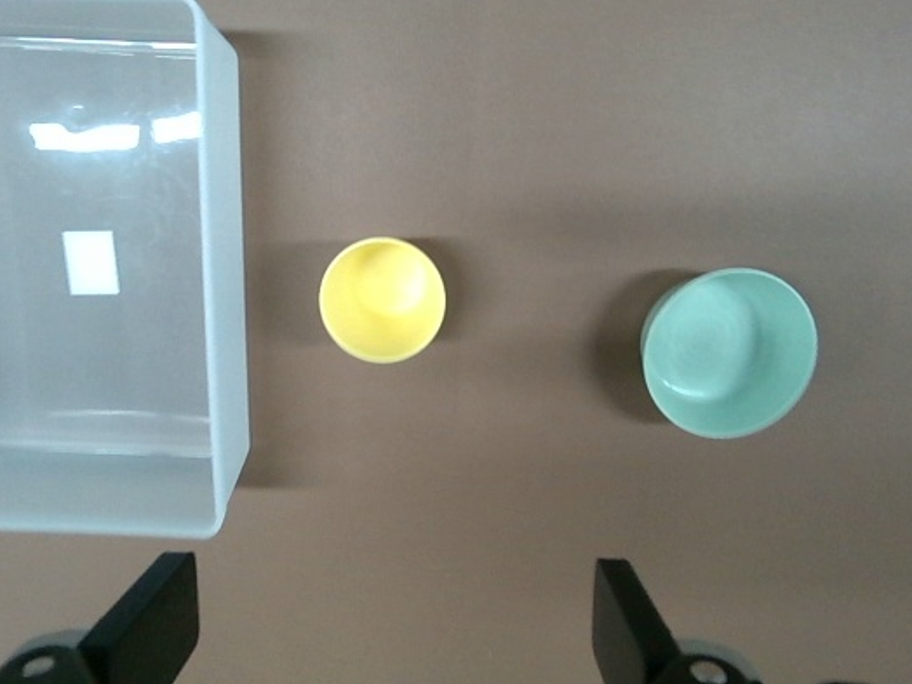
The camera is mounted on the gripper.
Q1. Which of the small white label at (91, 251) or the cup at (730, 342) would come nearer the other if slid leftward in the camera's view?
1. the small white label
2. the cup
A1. 2. the cup

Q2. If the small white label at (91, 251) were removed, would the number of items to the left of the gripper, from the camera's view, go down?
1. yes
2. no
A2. 1. yes

